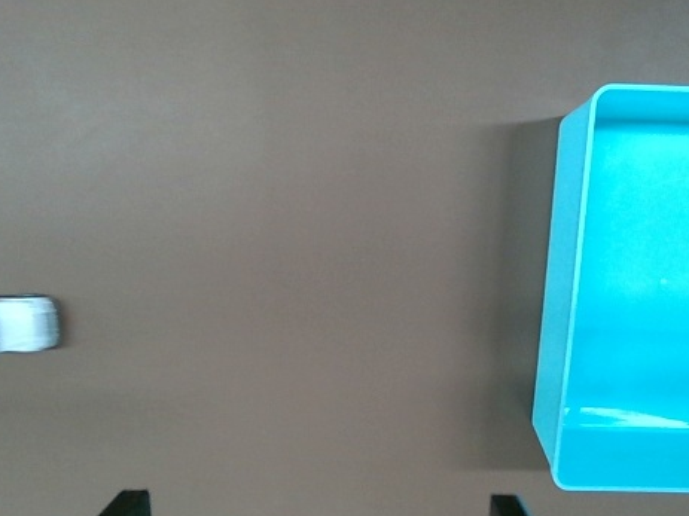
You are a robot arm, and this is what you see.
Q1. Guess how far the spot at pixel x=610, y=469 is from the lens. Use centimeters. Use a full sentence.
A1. The spot at pixel x=610, y=469 appears at a camera distance of 46.4 centimeters.

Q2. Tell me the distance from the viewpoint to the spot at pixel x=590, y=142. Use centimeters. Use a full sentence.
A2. The estimated depth of the spot at pixel x=590, y=142 from the camera is 42.2 centimeters.

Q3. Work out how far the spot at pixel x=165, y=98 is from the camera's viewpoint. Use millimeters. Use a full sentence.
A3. The spot at pixel x=165, y=98 has a depth from the camera of 513 millimeters.

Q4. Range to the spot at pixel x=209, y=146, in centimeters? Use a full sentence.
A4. From the viewpoint of this photo, the spot at pixel x=209, y=146 is 51.5 centimeters away.

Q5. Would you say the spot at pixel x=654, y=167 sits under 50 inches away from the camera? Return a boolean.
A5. True

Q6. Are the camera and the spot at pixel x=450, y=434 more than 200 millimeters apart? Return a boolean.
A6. True

